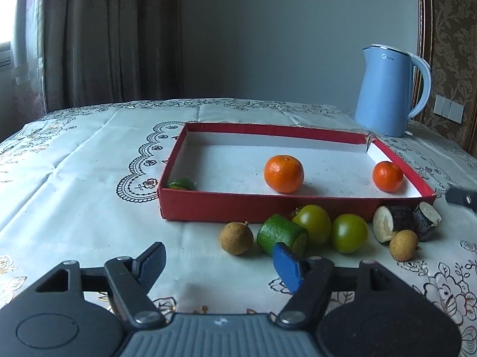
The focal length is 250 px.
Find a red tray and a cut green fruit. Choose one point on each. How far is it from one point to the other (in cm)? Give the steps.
Red tray: at (224, 158), depth ≈ 33.7 cm
Cut green fruit: at (278, 229), depth ≈ 17.6 cm
Gap across the image ≈ 8.0 cm
Depth gap = 33.7 − 17.6 = 16.1 cm
Straight-line distance = √(gap across the image² + depth gap²) = √(8.0² + 16.1²) = 18.0 cm
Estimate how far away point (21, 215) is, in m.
0.211
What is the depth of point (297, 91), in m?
1.166
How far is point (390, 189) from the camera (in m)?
0.267
